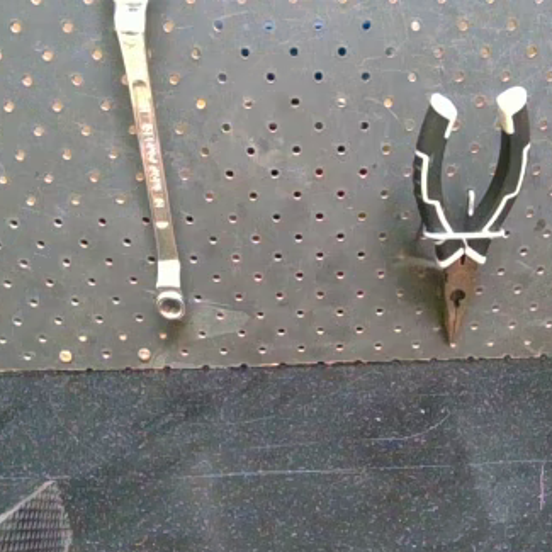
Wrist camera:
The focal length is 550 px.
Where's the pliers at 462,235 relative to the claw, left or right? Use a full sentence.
Relative to the end effector, the pliers at 462,235 falls on the right.
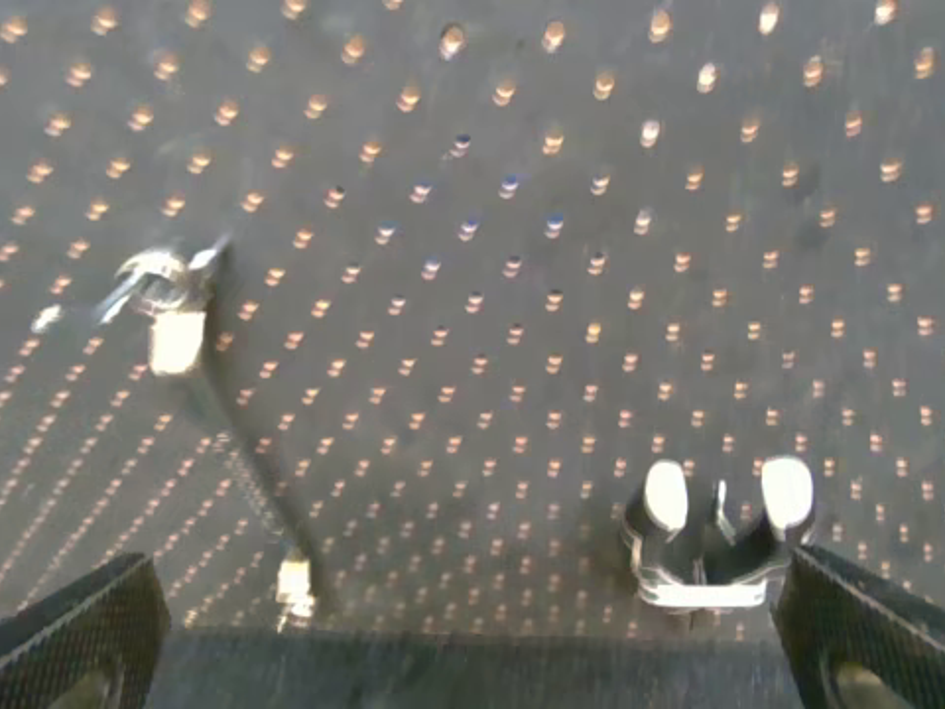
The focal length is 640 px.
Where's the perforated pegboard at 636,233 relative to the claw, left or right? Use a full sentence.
Relative to the end effector, the perforated pegboard at 636,233 falls on the right.
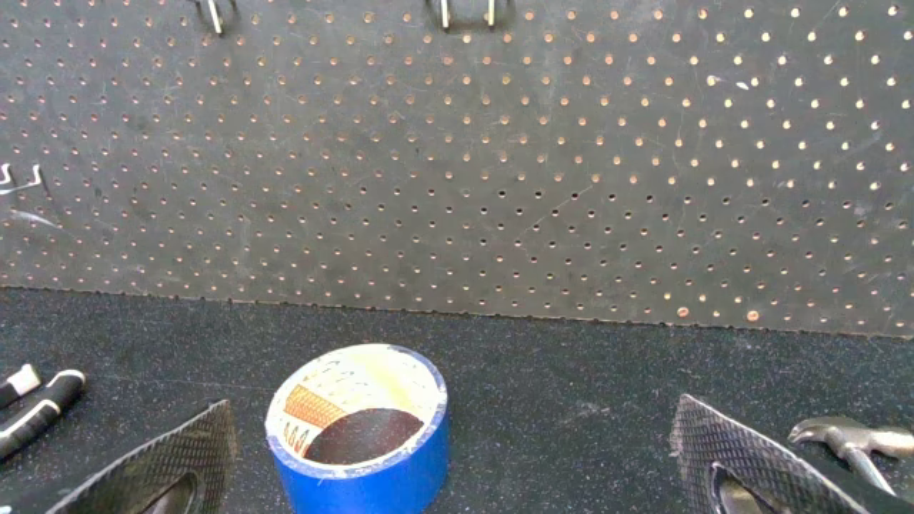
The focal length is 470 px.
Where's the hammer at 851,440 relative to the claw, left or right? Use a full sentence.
Relative to the end effector, the hammer at 851,440 falls on the right.
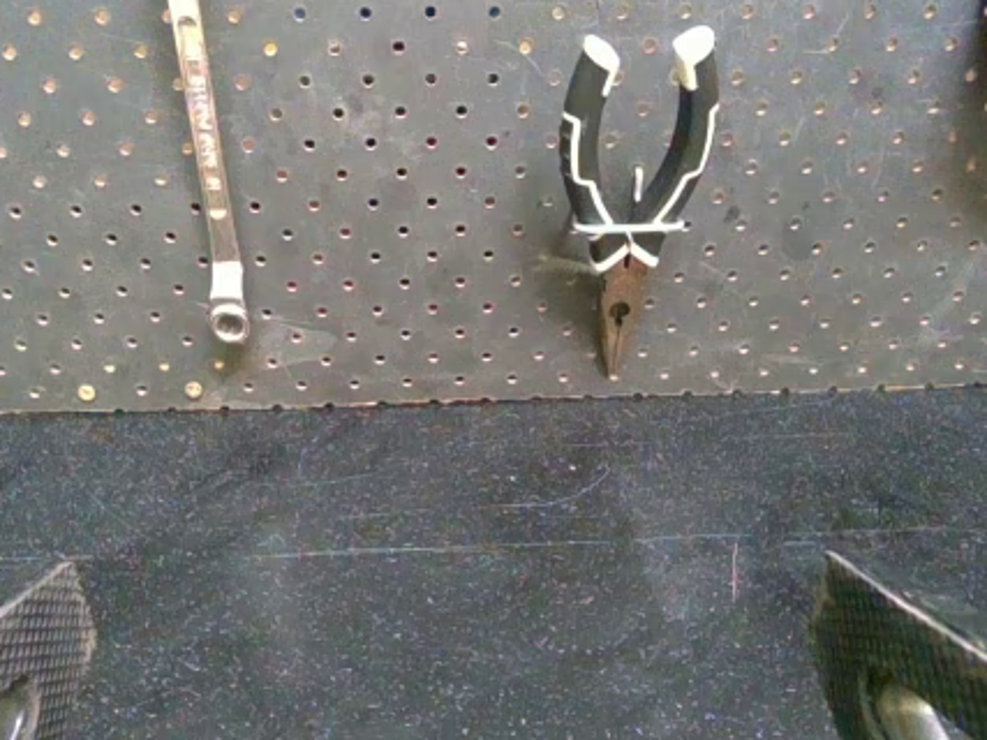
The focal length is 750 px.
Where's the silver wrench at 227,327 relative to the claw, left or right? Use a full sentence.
Relative to the end effector, the silver wrench at 227,327 falls on the left.
